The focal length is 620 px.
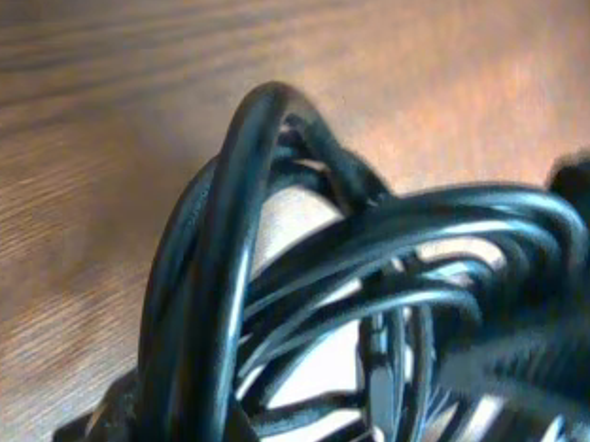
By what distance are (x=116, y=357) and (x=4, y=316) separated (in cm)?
5.0

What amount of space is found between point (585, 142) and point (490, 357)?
53.7 cm

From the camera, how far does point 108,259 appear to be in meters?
0.235

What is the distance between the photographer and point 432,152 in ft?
1.418

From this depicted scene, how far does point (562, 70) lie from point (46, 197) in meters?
0.551

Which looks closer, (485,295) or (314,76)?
(485,295)

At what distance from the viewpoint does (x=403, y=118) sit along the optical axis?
0.407m

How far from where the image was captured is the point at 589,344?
8.14 inches

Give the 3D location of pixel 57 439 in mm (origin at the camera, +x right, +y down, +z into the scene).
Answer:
(-85, 78, 210)

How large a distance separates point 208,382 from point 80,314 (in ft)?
0.534

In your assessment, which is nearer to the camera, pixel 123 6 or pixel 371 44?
pixel 123 6

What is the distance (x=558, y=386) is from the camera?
210mm

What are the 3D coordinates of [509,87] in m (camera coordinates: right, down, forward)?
(0.170, -0.109, 0.533)

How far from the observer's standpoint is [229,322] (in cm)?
8.0

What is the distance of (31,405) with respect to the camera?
0.208 m

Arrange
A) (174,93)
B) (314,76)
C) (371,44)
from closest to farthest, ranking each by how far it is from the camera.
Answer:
(174,93), (314,76), (371,44)

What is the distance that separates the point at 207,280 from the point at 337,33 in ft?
0.990

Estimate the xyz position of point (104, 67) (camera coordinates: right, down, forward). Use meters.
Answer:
(-0.076, -0.062, 0.237)

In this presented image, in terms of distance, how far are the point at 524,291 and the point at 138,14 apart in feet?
0.589

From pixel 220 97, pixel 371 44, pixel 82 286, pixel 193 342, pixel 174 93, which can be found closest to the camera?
pixel 193 342

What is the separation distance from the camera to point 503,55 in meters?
0.529

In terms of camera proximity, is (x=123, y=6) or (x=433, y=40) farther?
(x=433, y=40)

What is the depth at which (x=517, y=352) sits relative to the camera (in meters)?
0.196
